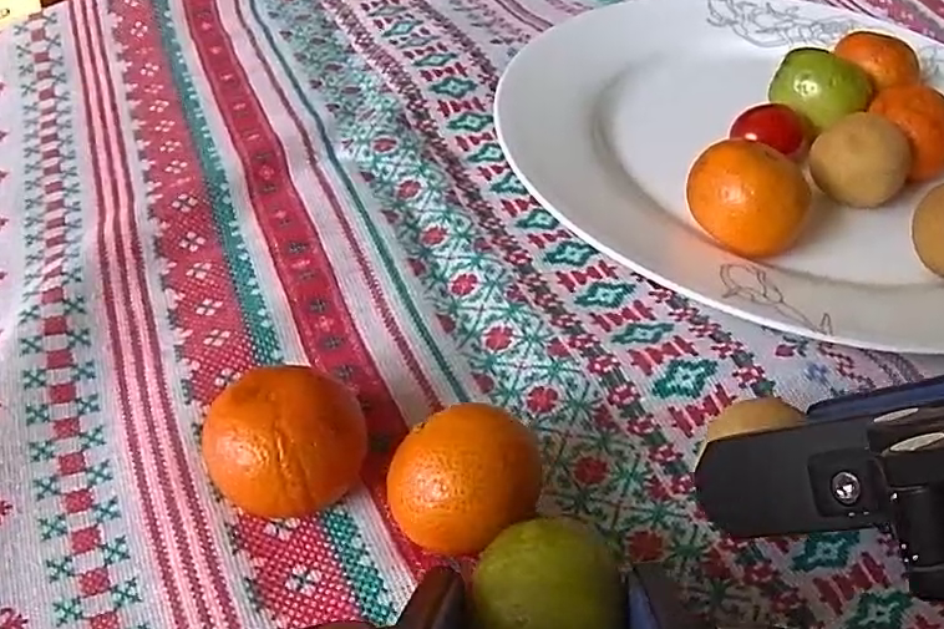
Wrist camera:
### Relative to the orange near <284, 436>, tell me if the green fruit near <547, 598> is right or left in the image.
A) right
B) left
A

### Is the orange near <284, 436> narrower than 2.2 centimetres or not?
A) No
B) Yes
A

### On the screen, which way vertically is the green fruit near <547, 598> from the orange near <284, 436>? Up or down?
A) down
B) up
A

